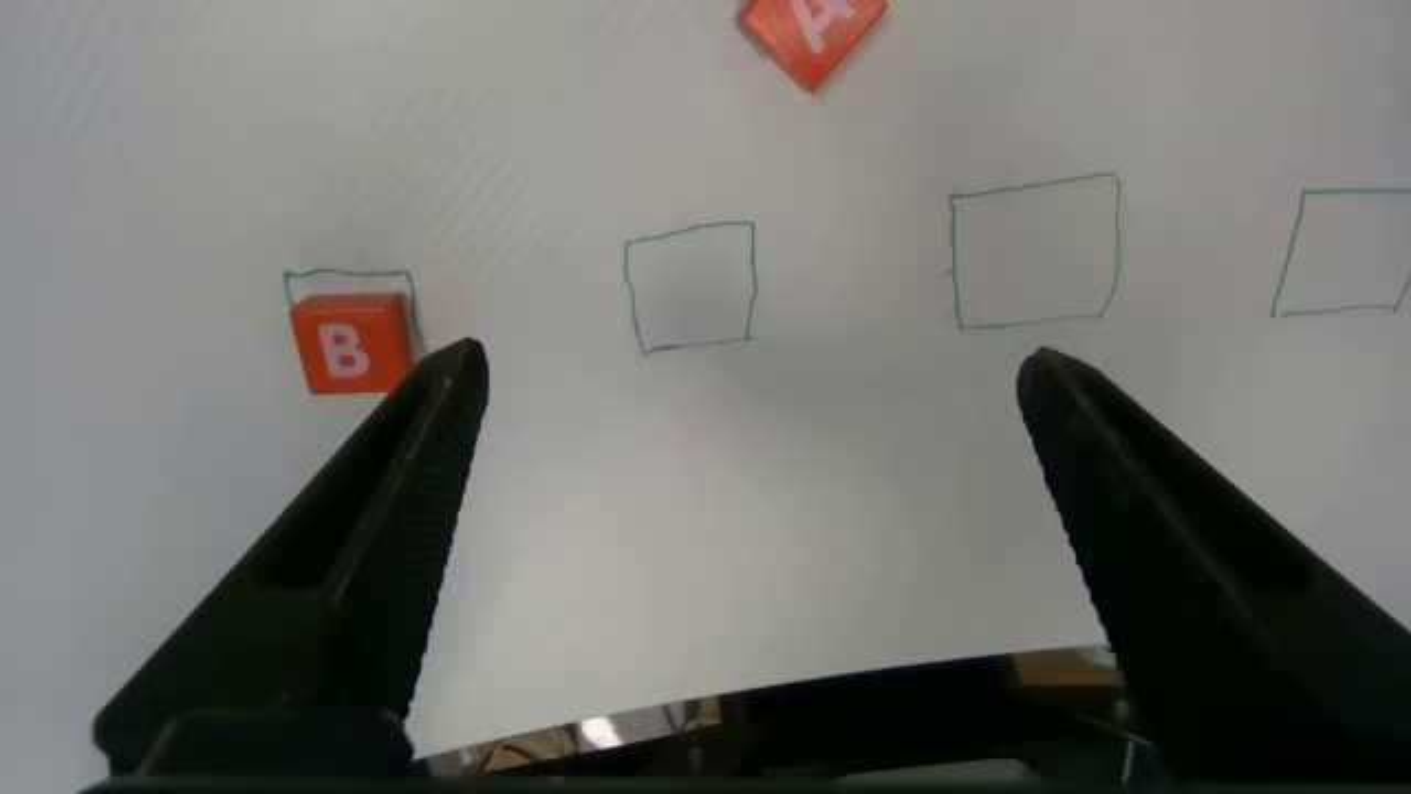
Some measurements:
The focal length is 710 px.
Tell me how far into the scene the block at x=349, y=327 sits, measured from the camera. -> 22 cm
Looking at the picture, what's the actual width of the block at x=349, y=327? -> 3 cm
